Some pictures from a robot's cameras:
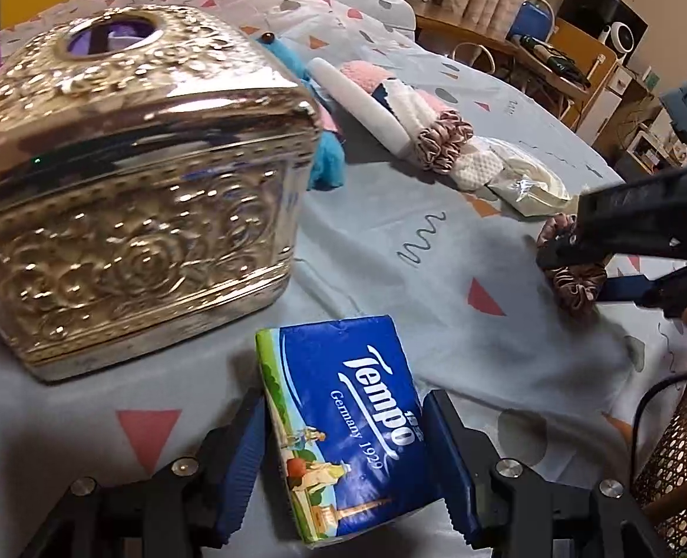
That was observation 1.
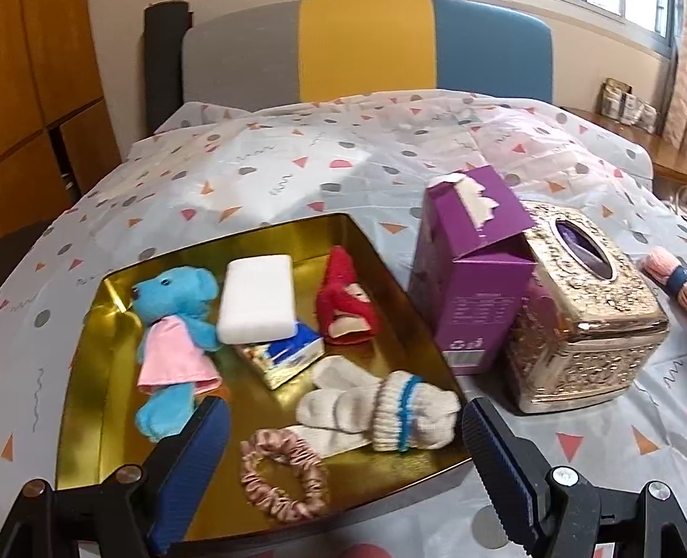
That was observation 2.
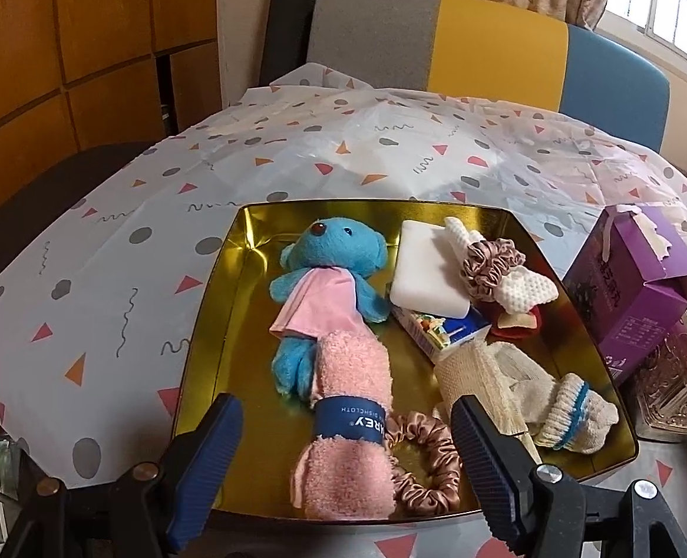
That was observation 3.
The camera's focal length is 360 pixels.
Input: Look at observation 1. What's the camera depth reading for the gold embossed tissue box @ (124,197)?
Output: 81 millimeters.
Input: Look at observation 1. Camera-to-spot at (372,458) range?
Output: 96 millimeters.
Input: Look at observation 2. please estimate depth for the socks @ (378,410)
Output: 206 millimeters.
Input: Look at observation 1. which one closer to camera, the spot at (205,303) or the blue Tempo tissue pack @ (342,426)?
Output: The blue Tempo tissue pack @ (342,426).
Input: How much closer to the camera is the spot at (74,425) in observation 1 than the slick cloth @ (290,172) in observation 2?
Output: 449 millimeters.
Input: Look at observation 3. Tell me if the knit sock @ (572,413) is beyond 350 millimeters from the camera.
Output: Nope.
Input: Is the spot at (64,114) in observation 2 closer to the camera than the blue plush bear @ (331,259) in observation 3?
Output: Nope.
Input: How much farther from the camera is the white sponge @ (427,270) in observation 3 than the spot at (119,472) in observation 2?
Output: 195 millimeters.
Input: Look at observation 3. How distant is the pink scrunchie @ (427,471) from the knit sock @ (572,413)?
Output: 98 millimeters.
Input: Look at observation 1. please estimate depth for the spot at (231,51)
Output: 98 millimeters.
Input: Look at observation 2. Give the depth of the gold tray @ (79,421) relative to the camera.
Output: 208 millimeters.
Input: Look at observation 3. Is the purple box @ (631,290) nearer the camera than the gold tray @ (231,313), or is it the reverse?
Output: The purple box.
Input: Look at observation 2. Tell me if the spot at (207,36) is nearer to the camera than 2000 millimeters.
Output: Yep.
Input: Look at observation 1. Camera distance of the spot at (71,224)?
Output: 76 millimeters.
